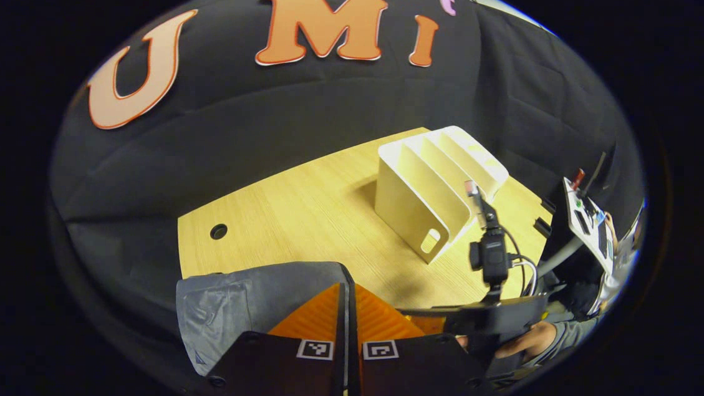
- From this vantage point, how far off is the surface at (259,105)? In m, please.
- Close to 0.413 m.
- the depth at the surface at (391,140)? In m, please.
- About 0.812 m from the camera.
- What's the distance from my viewpoint to the surface at (448,140)? In m, please.
- Roughly 0.470 m.
- How much extra depth does the white bookshelf at (438,186) have over the bag at (232,304)? In m, please.
- Looks like 0.108 m.
- I'm trying to figure out if the surface at (370,239) or the surface at (370,311) is closer to the camera. Which?
- It looks like the surface at (370,311) is nearer.
- From this vantage point, how far off is the surface at (233,108)? In m, please.
- It's roughly 0.374 m from the lens.
- Measure how far the bag at (232,304) and the white bookshelf at (438,186) are from each other. In m, please.
- 0.493 m or so.
- How far does the surface at (376,288) lie from the point of view of this shot? In m, please.
- It's about 0.364 m away.
